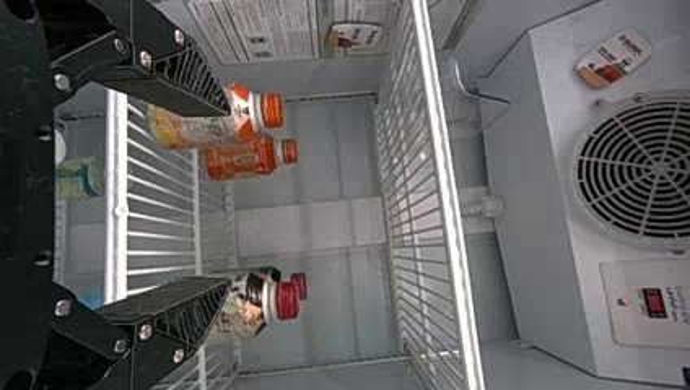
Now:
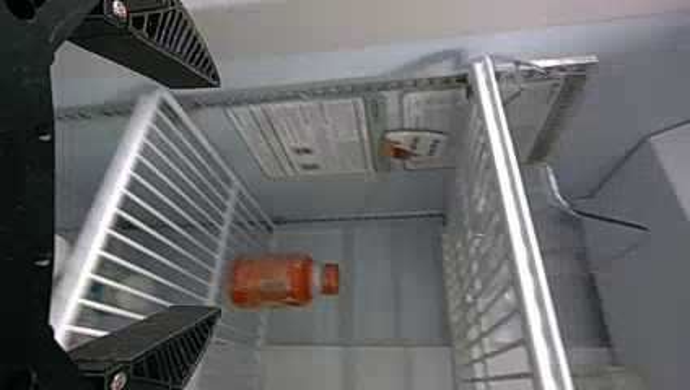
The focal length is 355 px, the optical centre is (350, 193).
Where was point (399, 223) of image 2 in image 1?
[338, 102]
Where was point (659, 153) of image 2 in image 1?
[534, 43]
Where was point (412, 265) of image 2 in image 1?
[350, 137]
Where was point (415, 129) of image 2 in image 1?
[357, 21]
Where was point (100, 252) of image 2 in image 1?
[126, 138]
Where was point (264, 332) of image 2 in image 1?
[232, 200]
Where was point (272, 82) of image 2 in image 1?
out of view
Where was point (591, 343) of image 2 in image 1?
[476, 184]
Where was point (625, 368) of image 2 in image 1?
[494, 196]
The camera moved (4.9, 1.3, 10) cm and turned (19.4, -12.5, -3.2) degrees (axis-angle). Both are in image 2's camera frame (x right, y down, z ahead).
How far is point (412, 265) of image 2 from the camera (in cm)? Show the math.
In image 1: (350, 137)
Lens distortion: small
Corrected for the turn = (350, 137) rotated by (-19.4, 12.5, 3.2) degrees = (429, 261)
Shift in x = 429 − 412 = 17 px
Pixels from centre = 429 − 350 = 79 px
Depth = (focal length × move right − pixels from centre × move ahead) / shift = (355 × 4.9 − 79 × 10) / 17 = (1739.5 − 790) / 17 = 949.5 / 17 = 55.9 cm
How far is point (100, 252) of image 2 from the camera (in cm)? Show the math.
In image 1: (126, 138)
Lens distortion: small
Corrected for the turn = (126, 138) rotated by (-19.4, 12.5, 3.2) degrees = (223, 250)
Shift in x = 223 − 100 = 123 px
Pixels from centre = 223 − 350 = -127 px
Depth = (focal length × move right − pixels from centre × move ahead) / shift = (355 × 4.9 − (-127) × 10) / 123 = (1739.5 − (-1270)) / 123 = 3009.5 / 123 = 24.5 cm
